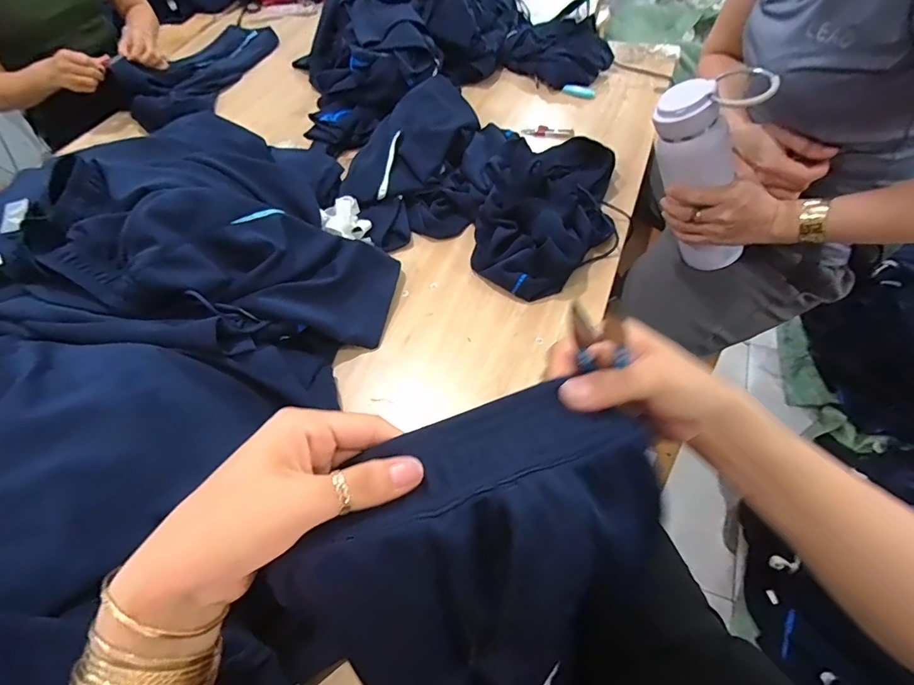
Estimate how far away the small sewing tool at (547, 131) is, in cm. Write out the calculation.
Edge pixels: (521, 129), (574, 134)
Actual span across the line of sight ≈ 10.4 cm
Span in the image = √((574 − 521)² + (134 − 129)²) = 53 px
Focal length ≈ 450 px
Distance from the camera = focal length × actual span ÷ span in the image = 450 × 10.4 ÷ 53 = 88.3 cm
